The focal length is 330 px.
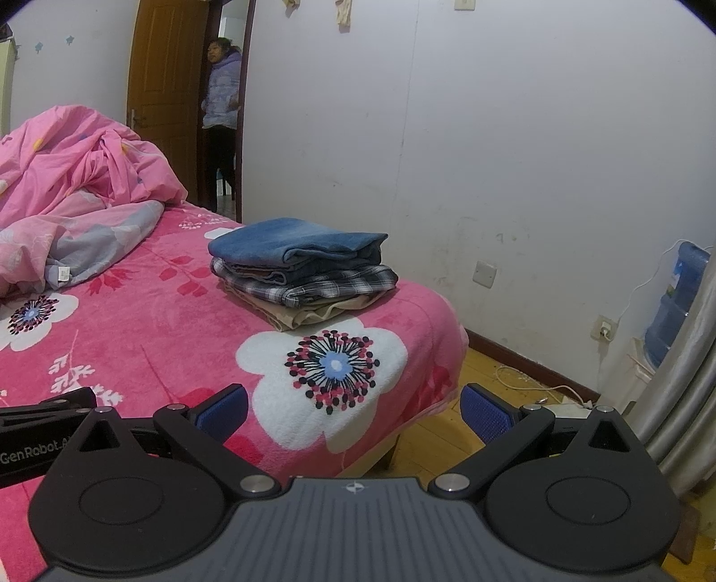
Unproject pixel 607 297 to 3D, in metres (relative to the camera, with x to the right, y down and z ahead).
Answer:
(0.872, -0.031, 0.917)

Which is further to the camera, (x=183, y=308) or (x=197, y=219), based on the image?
(x=197, y=219)

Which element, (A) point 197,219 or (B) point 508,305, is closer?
(A) point 197,219

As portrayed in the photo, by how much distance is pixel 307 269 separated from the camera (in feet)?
1.595

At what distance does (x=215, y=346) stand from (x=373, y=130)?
4.132 ft

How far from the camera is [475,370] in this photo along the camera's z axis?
1.242 metres

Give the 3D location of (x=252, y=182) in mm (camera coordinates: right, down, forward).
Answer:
(-685, -826, 2056)

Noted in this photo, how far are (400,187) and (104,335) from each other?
1.232 m

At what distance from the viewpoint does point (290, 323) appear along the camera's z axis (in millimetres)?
465

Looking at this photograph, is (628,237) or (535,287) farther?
(535,287)

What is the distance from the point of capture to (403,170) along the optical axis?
1316 millimetres

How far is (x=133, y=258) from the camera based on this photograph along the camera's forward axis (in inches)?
26.77

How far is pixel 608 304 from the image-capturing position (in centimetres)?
91.8

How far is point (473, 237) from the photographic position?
1.211 meters

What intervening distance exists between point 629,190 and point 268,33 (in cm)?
210.8

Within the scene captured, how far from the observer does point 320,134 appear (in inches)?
60.77

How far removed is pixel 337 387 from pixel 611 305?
104.0cm
